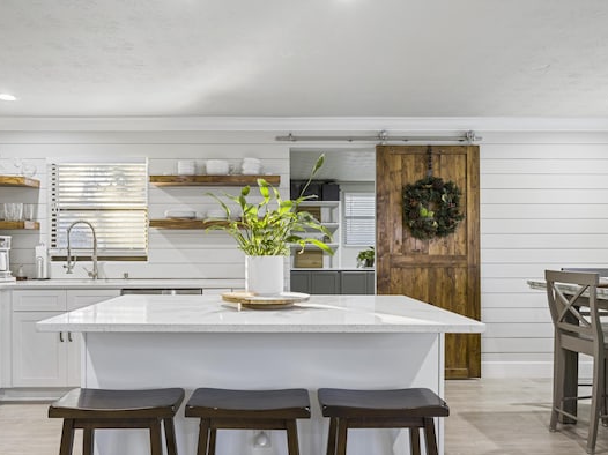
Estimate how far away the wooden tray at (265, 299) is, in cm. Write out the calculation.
Opposite edges: (221, 299), (308, 299)
Actual size: about 39.4 cm
Apparent size = 308 - 221 = 87 px
Focal length: about 530 px
Depth = focal length * actual size / apparent size = 530 * 39.4 / 87 = 240.0 cm
